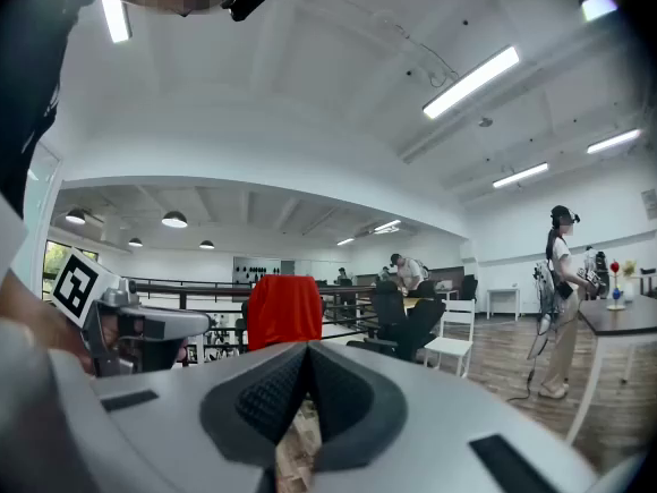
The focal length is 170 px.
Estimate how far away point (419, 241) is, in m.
5.460
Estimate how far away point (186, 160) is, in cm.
161.2
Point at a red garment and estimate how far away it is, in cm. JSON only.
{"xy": [284, 305], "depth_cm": 88.3}
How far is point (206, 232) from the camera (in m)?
6.266
